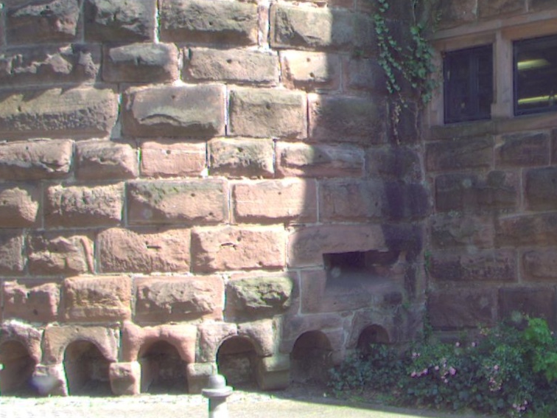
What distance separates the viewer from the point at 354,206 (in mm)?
7395

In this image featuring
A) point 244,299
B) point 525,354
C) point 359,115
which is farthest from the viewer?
point 359,115

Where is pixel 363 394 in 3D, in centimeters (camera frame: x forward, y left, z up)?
(713, -85, -178)

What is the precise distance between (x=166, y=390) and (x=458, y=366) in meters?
2.87

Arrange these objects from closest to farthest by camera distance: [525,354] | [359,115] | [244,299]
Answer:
1. [525,354]
2. [244,299]
3. [359,115]

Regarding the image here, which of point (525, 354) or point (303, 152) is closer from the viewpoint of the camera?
point (525, 354)

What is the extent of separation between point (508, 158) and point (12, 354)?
5.32m

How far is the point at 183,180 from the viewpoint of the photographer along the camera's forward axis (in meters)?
7.10

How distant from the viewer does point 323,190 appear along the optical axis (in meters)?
7.34

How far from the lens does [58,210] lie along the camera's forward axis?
7.21 metres

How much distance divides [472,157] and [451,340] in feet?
6.34

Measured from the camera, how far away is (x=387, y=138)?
302 inches

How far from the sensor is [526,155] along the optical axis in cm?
720

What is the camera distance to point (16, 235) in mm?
7372

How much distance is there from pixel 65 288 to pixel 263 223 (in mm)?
1923

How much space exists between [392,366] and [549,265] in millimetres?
1946

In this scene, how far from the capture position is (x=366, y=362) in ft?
25.4

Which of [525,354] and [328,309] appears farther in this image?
[328,309]

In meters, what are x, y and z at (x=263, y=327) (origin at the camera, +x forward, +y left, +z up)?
(7.08, 0.13, -1.11)

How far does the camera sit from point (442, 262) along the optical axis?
7.80m

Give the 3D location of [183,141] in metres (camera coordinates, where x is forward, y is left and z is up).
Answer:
(7.14, 0.86, 0.59)

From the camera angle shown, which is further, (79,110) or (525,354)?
(79,110)

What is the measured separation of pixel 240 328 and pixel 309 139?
192 cm
